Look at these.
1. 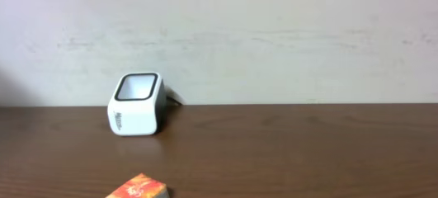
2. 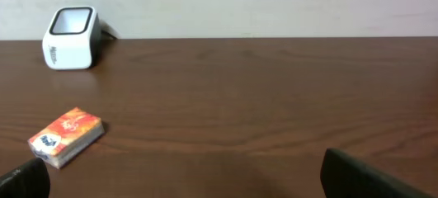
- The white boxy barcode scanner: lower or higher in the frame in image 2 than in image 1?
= higher
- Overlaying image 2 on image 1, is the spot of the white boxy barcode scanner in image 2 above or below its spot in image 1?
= above
